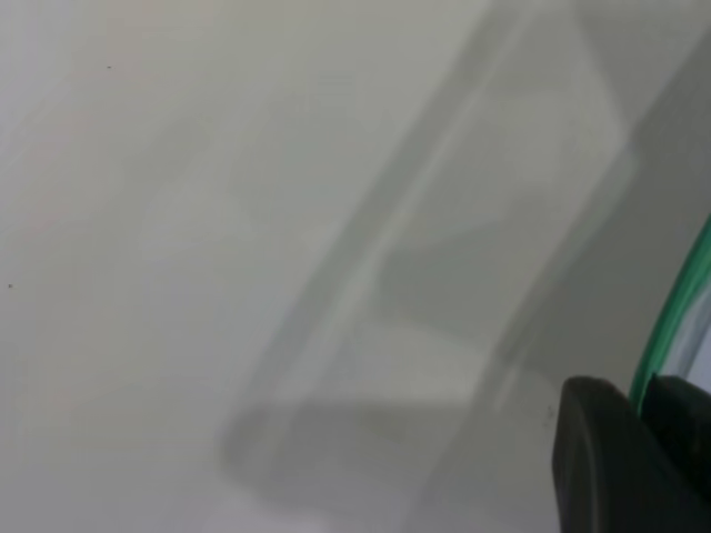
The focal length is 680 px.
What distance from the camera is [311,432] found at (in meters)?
0.233

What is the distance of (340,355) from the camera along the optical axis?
23.8 cm

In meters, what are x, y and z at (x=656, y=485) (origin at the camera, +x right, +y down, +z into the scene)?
(0.037, 0.026, 0.086)

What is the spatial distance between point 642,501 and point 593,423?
0.023m

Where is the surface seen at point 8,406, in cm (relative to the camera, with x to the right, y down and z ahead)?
(-11.9, 4.4, 23.0)

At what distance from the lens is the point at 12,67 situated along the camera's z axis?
0.843 ft

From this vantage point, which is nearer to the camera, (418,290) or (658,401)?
(658,401)

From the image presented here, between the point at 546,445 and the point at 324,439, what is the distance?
7.4 centimetres

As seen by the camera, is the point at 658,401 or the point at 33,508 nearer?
the point at 658,401

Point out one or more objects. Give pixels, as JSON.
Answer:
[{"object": "green strip", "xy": [671, 322]}]

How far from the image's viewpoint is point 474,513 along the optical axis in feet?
0.740

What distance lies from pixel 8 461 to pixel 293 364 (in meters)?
0.099

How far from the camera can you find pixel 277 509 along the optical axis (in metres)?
0.228

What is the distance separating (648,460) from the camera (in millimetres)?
93

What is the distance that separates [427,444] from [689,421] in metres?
0.137

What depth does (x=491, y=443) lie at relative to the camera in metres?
0.230

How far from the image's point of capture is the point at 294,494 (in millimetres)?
229
